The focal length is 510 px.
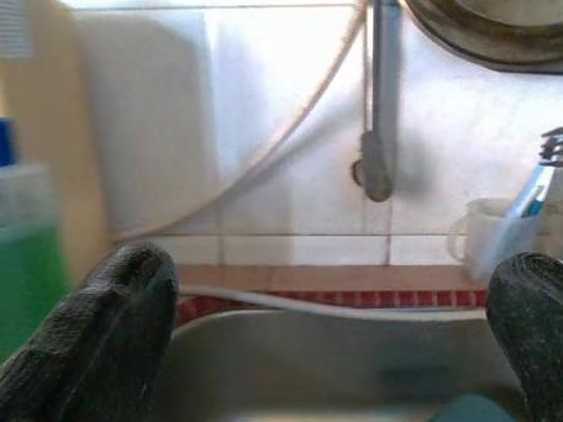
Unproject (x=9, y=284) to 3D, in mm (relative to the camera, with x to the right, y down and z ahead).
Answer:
(-166, 45, 302)

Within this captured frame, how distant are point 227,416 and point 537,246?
36.4 centimetres

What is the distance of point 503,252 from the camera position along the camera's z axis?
1.625ft

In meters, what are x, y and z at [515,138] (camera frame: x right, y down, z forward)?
(0.251, -0.077, 0.526)

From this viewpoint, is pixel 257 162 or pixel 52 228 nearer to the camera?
pixel 52 228

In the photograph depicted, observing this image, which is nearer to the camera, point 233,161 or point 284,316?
point 284,316

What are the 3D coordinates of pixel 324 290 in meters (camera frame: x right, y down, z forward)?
(0.045, 0.085, 0.518)

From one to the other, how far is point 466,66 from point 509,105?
64 millimetres

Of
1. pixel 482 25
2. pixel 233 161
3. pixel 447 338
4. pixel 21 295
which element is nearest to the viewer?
pixel 21 295

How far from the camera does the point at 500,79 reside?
50.9 cm

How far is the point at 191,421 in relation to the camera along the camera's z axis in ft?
1.550

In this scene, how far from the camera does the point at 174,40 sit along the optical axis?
512 millimetres

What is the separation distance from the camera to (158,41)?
513mm

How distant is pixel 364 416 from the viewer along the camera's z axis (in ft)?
1.713

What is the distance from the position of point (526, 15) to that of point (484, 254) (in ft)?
0.748

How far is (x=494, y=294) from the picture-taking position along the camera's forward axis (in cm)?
9.8

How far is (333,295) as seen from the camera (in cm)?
51.0

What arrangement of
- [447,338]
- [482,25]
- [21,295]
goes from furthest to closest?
[447,338]
[482,25]
[21,295]

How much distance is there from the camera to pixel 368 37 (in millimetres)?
476

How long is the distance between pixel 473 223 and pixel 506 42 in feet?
0.582

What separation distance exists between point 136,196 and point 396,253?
0.994 ft

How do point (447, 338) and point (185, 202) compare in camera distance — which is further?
point (185, 202)

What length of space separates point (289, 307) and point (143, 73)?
0.284m
